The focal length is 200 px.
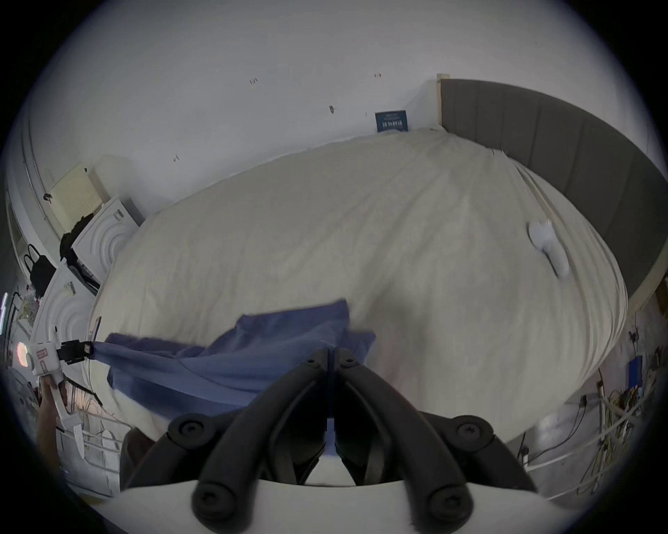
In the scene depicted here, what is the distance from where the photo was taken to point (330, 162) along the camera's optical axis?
24.83 inches

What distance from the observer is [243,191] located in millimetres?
637

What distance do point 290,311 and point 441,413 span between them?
0.769ft

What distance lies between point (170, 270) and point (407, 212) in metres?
0.61

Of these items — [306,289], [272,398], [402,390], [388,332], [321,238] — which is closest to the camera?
[272,398]

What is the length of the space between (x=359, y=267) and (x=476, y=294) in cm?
18.2

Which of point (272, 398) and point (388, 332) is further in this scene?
point (388, 332)

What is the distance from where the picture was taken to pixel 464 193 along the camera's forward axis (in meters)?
0.37

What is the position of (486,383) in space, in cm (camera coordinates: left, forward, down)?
(-17.8, 15.9, 13.6)

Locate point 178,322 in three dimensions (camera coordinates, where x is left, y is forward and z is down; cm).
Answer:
(31.1, 30.8, 11.0)

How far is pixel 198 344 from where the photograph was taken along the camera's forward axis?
269mm

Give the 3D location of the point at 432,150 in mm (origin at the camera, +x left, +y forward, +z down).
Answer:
(-339, 551, -403)

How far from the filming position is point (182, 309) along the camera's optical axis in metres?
0.33

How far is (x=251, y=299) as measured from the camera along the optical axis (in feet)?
1.01

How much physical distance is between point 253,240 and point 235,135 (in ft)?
2.95

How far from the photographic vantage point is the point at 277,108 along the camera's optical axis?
0.79 meters

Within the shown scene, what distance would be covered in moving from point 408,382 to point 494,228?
0.32 m

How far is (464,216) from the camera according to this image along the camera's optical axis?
32.5 cm

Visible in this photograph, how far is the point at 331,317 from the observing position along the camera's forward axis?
0.26m

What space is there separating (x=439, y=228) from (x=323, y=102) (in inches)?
37.14

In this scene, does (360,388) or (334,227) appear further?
(334,227)

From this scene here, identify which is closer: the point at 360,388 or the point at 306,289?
the point at 360,388

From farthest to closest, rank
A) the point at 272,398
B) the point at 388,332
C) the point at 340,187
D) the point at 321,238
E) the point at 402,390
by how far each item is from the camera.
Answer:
the point at 340,187, the point at 321,238, the point at 388,332, the point at 402,390, the point at 272,398
